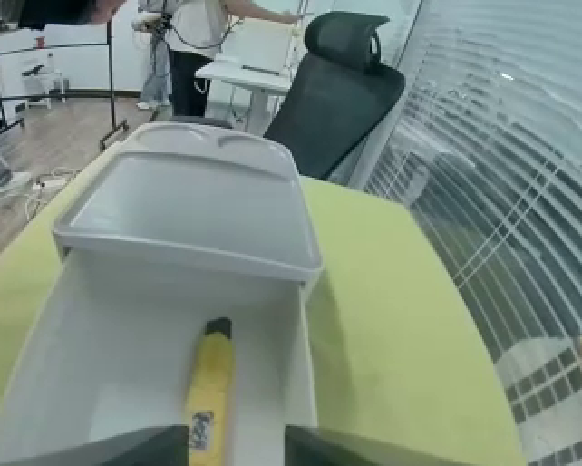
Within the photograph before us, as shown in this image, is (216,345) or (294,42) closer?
(216,345)

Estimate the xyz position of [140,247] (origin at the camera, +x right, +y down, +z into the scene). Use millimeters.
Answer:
(-92, 6, 153)

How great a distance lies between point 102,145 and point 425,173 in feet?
8.123

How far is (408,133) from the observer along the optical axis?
68.5 centimetres

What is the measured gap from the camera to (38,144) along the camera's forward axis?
1906 millimetres

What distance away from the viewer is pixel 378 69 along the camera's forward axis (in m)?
0.702

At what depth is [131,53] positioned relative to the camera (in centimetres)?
299.8

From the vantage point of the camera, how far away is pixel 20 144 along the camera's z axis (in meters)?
1.848

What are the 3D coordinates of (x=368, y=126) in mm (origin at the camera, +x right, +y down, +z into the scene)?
(199, -271, 701)

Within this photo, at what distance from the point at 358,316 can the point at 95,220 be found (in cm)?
26.3

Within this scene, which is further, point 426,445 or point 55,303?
point 426,445

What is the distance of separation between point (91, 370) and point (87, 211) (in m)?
0.118

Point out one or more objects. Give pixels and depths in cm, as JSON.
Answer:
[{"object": "hinged lid", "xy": [184, 205], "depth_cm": 20.5}, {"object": "yellow utility knife", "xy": [203, 434], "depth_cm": 13.1}, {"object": "open white box", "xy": [64, 361], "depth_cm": 13.1}]

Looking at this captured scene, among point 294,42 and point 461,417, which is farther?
point 294,42

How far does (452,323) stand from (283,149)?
1.038ft

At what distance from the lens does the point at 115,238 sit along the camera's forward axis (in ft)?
0.487

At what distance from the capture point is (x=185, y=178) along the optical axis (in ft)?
0.786

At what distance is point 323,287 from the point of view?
30.7 cm
